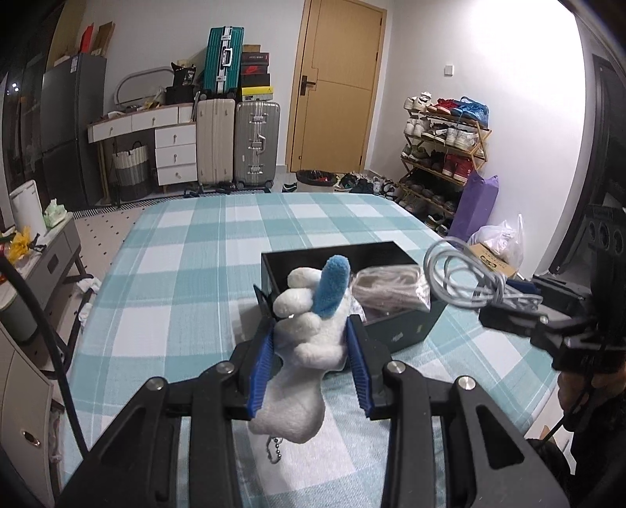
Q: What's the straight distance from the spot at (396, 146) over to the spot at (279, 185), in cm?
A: 126.4 cm
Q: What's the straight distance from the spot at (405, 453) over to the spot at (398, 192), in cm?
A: 220.3 cm
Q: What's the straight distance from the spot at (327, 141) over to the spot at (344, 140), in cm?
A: 20.8 cm
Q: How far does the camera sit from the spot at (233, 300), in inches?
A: 11.3 in
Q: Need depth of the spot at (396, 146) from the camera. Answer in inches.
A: 84.7 in
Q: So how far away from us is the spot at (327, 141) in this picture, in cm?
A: 237.5 cm
